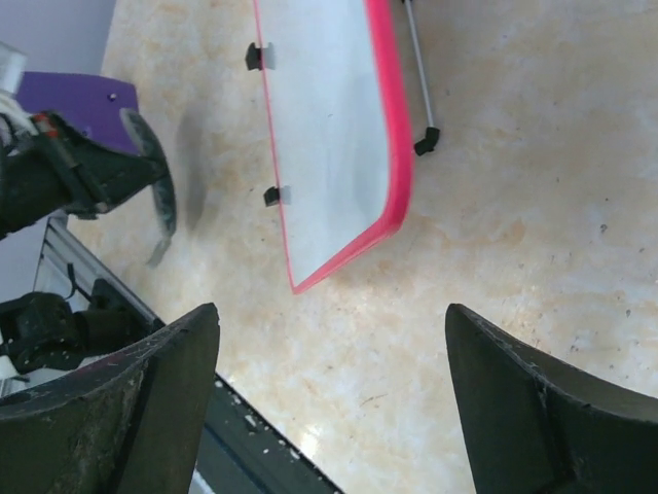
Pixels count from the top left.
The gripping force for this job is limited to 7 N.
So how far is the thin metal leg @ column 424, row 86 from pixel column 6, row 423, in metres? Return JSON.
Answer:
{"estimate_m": 0.365}
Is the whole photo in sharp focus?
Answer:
No, the photo is soft and parts of it are blurry.
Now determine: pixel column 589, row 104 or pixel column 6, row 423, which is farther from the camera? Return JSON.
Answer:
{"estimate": "pixel column 589, row 104"}
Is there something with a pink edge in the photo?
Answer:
Yes, there is.
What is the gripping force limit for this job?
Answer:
The gripping force limit is 7 N.
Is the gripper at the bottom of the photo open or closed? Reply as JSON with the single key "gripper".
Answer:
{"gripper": "open"}
